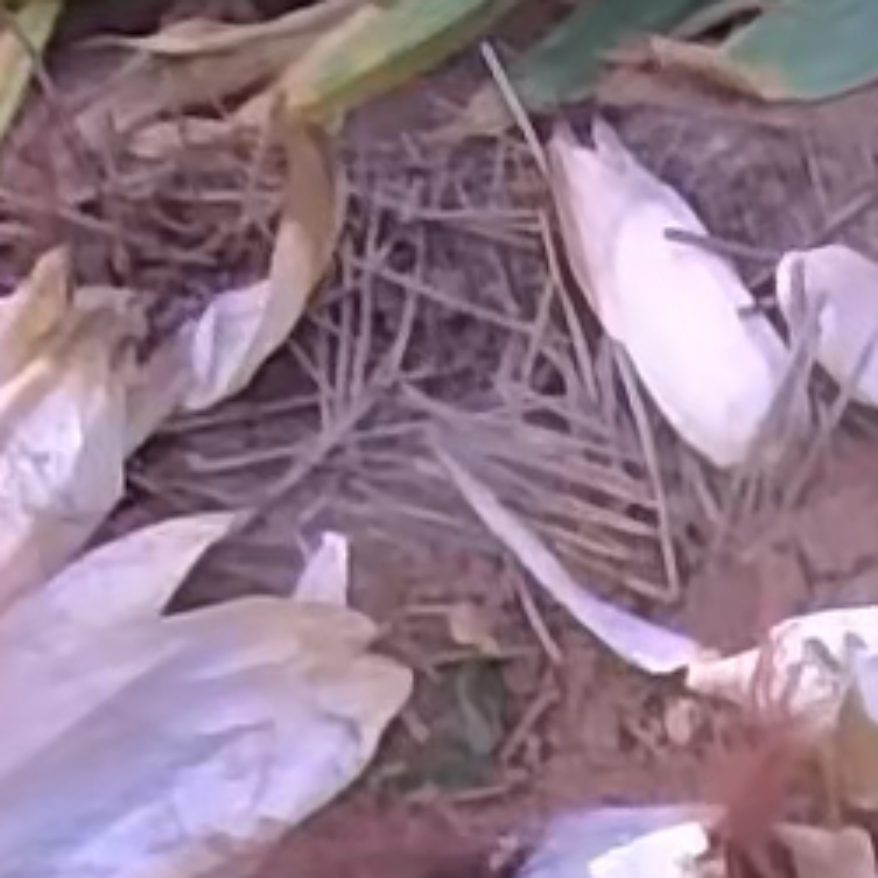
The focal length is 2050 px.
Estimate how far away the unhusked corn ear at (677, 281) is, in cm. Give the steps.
Opposite edges: (553, 129), (762, 433)
Actual size: about 17.5 cm
Size in pixels = sqrt((762 - 553)^2 + (433 - 129)^2) = 369 px
Distance = focal length * actual size / size in pixels = 2050 * 17.5 / 369 = 97.2 cm
